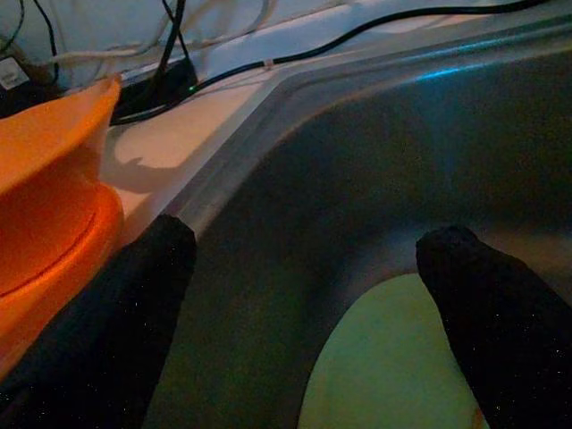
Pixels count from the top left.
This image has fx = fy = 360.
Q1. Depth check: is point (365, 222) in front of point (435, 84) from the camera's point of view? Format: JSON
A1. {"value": false}

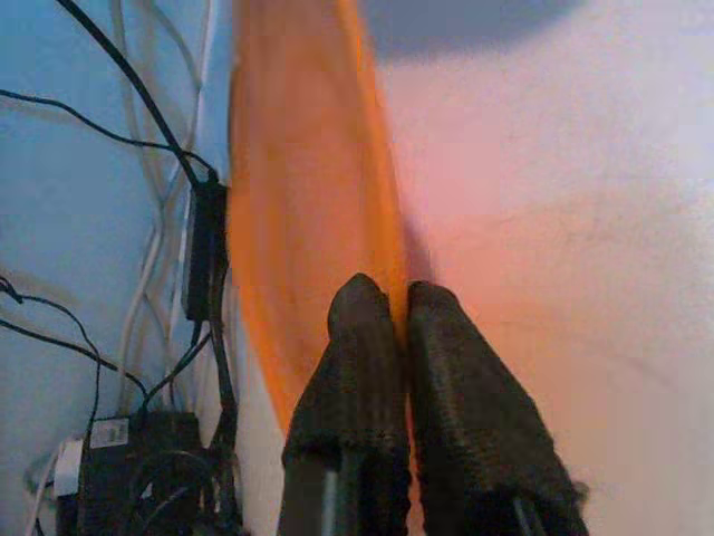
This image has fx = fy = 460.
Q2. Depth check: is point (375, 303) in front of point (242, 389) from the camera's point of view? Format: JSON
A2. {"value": true}

